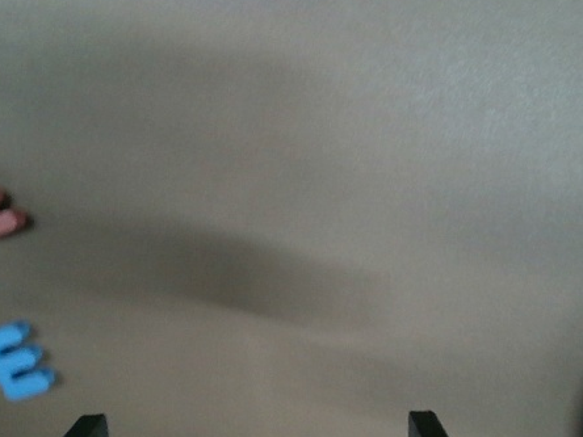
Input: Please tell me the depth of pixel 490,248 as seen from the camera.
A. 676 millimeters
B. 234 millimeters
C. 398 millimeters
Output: B. 234 millimeters
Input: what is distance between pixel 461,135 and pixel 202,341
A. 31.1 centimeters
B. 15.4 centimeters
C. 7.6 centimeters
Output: B. 15.4 centimeters
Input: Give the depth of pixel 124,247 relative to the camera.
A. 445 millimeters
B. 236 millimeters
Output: B. 236 millimeters
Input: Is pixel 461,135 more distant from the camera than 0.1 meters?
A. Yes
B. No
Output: A. Yes
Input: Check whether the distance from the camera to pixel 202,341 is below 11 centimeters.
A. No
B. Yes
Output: A. No
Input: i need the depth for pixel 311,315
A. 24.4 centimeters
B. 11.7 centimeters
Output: A. 24.4 centimeters
